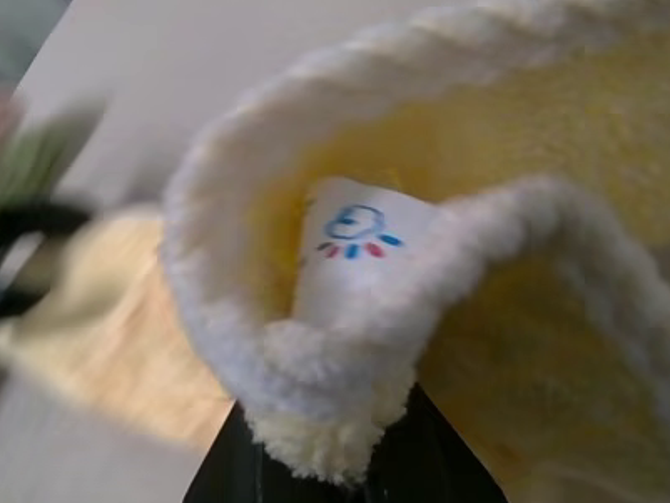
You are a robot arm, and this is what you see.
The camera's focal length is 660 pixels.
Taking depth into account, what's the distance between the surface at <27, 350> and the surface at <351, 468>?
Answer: approx. 347 mm
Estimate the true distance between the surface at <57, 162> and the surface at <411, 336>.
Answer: approx. 550 mm
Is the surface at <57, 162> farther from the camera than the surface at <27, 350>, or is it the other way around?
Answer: the surface at <57, 162>
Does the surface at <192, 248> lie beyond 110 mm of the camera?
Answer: no
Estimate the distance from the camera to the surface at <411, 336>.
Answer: approx. 62 mm
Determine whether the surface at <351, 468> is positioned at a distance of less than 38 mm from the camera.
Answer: no
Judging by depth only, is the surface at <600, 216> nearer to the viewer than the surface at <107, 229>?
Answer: yes
